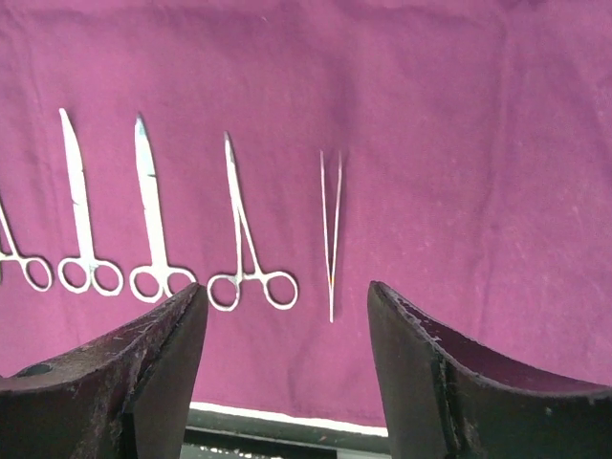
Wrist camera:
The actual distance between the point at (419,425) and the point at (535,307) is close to 222 mm.
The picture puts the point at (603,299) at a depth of 265 mm.
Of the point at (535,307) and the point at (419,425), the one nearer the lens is the point at (419,425).
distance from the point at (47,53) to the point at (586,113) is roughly 329 mm
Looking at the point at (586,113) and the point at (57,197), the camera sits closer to the point at (586,113).
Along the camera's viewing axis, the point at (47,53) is 261 mm out.
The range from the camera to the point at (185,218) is 285 mm.
